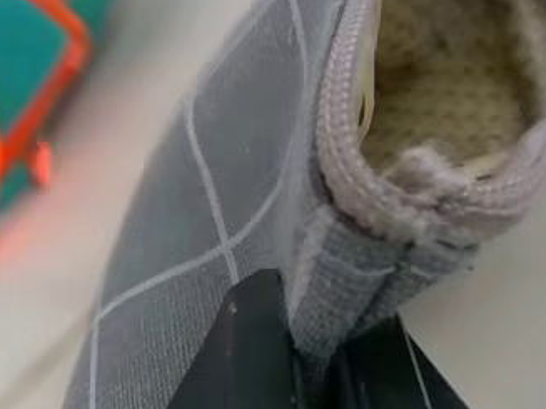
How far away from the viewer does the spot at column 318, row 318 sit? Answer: 0.067 meters.
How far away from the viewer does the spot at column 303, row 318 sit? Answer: 0.068 meters.
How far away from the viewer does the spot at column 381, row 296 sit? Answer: 0.064 meters.
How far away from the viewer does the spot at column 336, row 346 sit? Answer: 0.070 meters.
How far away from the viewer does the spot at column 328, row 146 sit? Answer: 0.063 meters.
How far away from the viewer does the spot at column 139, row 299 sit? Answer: 0.129 meters.
